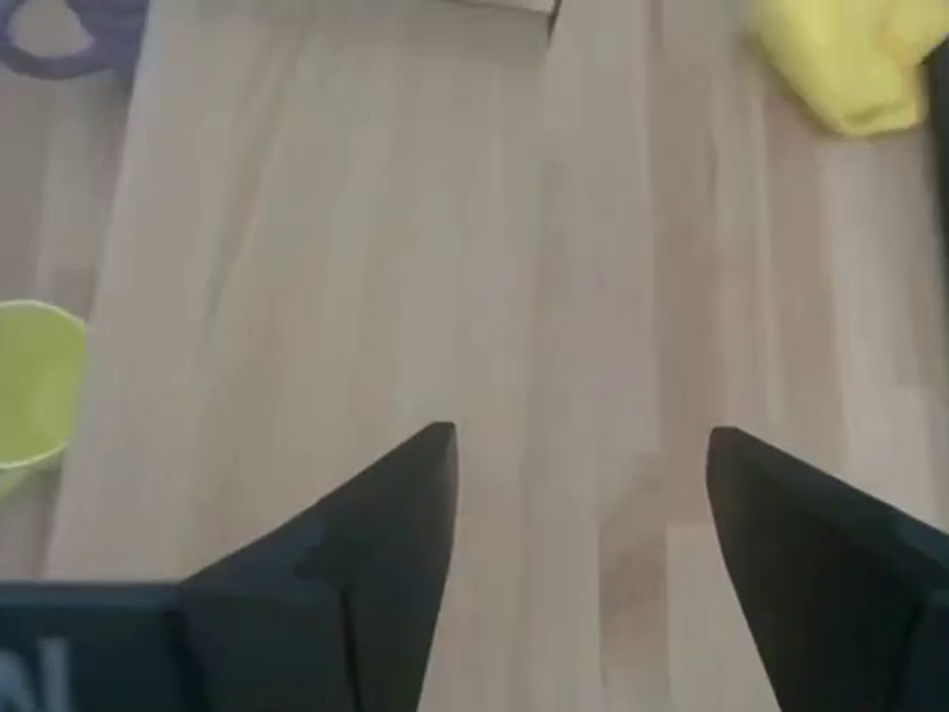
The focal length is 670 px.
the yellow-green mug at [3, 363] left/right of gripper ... Left
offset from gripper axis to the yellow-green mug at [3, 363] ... Left: 28.1 cm; down: 6.7 cm
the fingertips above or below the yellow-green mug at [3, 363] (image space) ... Below
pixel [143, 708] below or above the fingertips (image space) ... Below
